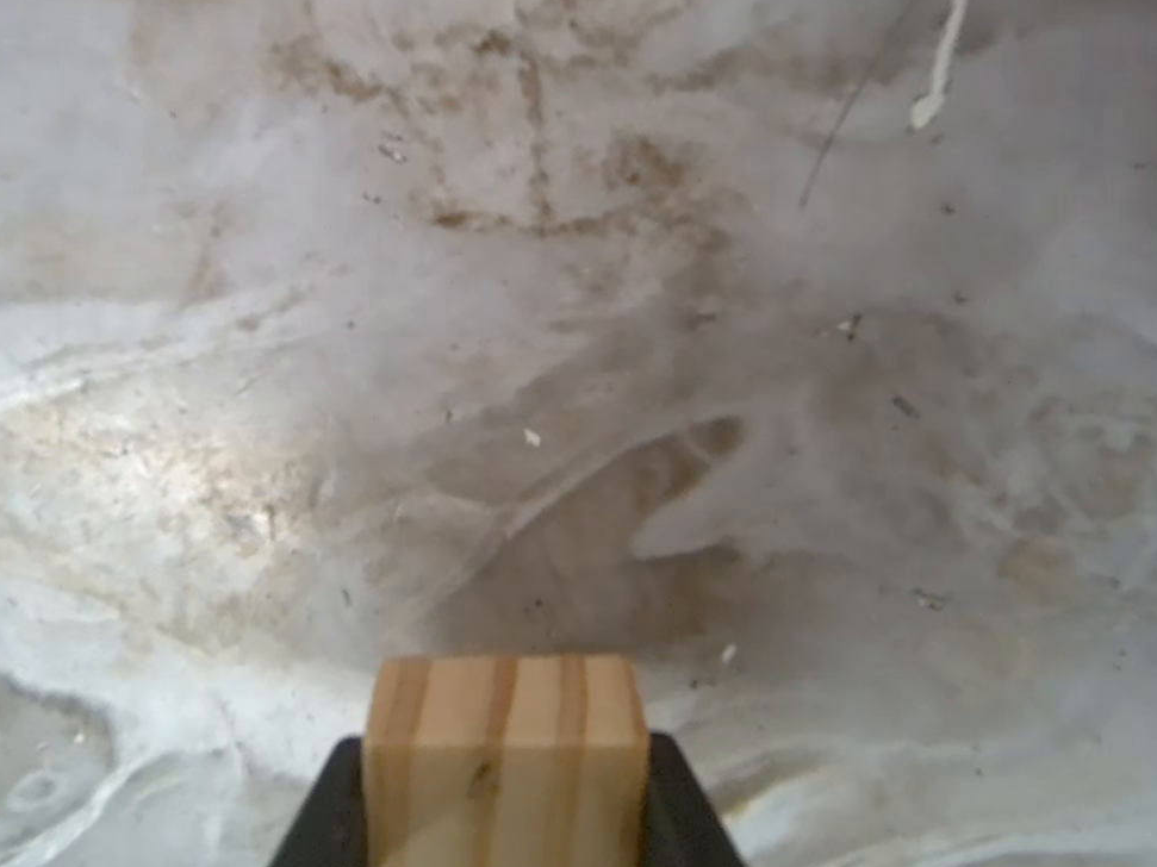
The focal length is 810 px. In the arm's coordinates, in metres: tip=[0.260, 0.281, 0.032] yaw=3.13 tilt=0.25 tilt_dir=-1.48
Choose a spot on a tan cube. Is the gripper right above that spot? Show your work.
Tan cube: pixel (502, 741)
Where the gripper would land: (495, 780)
Error right in the image: about 0.001 m
Error up in the image: about 0.011 m
Image right, in the arm's axes = (cos(yaw), sin(yaw)) = (cos(3.13), sin(3.13)) = (-1.000, 0.012)
Image up, in the arm's axes = (-sin(yaw), cos(yaw)) = (-0.012, -1.000)
Move = error right * image right + error up * image up = 0.001 * (-1.000, 0.012) + 0.011 * (-0.012, -1.000) = (-0.001, -0.011) m
Target = tip + move = (0.260, 0.281) + (-0.001, -0.011) = (0.259, 0.270) m
Length of the move = sqrt((-0.001)^2 + (-0.011)^2) = 0.011 m
Lined up (within 0.02 m)? 0.011 < 0.02, so yes
